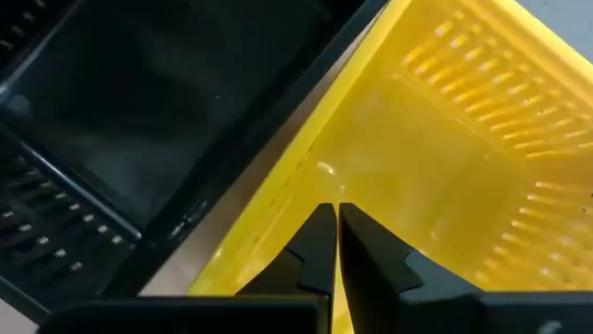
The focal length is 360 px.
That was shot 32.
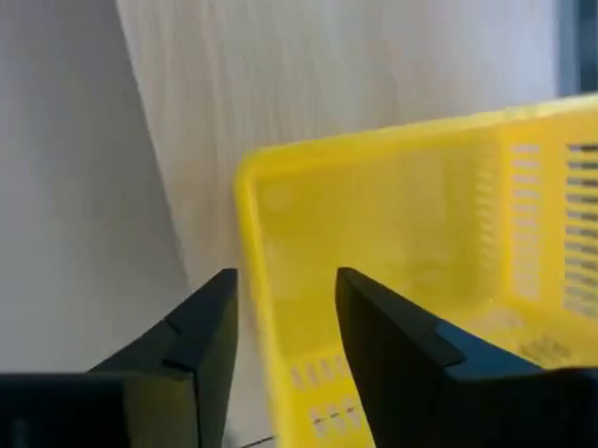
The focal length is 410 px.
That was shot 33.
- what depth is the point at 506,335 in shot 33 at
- Approximately 23.1 cm.
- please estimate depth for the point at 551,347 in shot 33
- Looks like 21.9 cm.
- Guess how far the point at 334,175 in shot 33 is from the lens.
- Estimated at 20.9 cm.
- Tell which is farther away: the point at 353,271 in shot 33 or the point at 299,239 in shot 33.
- Probably the point at 299,239 in shot 33.
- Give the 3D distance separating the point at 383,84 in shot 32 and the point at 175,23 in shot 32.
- Roughly 10.4 cm in a straight line.
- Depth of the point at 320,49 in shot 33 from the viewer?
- It's roughly 22.6 cm from the lens.
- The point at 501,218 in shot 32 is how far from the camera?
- Looks like 18.7 cm.
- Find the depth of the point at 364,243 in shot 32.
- Close to 7.9 cm.
